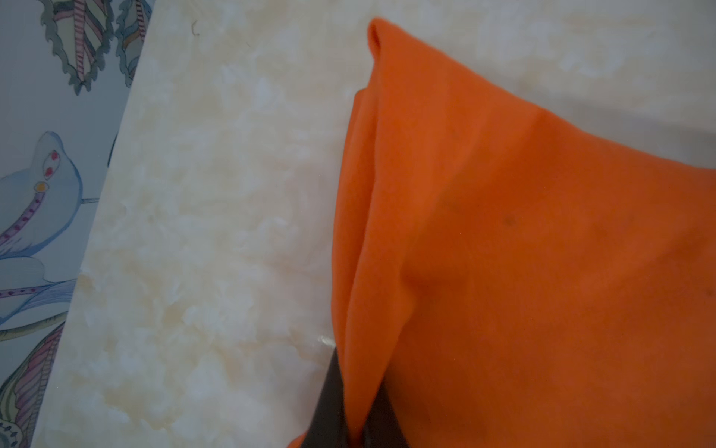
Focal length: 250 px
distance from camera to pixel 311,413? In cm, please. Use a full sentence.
The z-distance from the camera to pixel 311,413 is 13.1 cm.
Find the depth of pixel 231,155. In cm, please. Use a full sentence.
Pixel 231,155 sits 15.4 cm from the camera.
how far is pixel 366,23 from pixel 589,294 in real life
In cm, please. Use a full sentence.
The real-world distance between pixel 589,294 and pixel 366,23 is approximately 15.8 cm.
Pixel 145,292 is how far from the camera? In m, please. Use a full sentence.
The z-distance from the camera to pixel 145,292 is 0.159 m.
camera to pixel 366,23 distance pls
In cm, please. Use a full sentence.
Measured from the camera, pixel 366,23 is 14.2 cm away.
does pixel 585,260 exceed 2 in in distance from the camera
yes
